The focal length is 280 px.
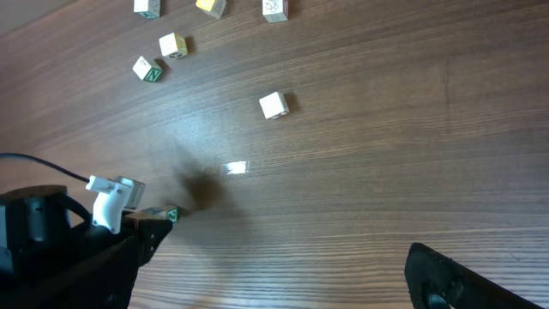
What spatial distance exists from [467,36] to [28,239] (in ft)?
1.838

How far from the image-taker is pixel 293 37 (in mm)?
417

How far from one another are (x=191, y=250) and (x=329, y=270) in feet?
0.805

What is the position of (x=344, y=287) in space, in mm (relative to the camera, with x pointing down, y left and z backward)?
(202, -109, -417)

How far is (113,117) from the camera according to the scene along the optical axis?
1.768 feet

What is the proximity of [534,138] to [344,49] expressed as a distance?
0.846 feet

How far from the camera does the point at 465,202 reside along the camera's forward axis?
35.9 centimetres

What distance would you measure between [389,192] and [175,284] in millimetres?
415

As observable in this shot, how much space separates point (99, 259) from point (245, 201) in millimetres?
387

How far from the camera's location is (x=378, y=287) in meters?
0.401

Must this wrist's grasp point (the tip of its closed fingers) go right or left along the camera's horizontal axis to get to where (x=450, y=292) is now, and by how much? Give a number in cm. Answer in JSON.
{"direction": "right", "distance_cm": 4.7}

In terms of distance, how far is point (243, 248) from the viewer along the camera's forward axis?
1.531 feet

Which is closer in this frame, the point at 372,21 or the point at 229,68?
the point at 372,21

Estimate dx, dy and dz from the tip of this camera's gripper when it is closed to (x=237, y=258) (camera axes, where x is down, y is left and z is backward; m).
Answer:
(0.143, 0.058, -0.377)

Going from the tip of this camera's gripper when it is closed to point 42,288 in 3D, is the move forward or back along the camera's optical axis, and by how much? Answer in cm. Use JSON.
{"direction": "back", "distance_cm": 3.3}

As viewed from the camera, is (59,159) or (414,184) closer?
(414,184)

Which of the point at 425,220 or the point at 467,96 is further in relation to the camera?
the point at 425,220

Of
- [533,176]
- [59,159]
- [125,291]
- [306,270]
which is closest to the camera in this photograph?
[125,291]

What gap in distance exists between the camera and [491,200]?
0.349m

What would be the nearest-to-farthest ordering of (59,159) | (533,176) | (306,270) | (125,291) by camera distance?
1. (125,291)
2. (533,176)
3. (306,270)
4. (59,159)

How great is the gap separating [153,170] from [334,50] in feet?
1.241

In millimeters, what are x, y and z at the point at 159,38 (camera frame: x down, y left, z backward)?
(-206, 198, -491)

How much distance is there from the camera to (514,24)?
13.06 inches

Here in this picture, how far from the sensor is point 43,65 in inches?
23.35

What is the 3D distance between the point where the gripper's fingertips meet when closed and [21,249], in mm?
328

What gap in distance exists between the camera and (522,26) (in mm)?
329

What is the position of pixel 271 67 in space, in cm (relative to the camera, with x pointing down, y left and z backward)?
(-13.4, 0.0, -43.1)
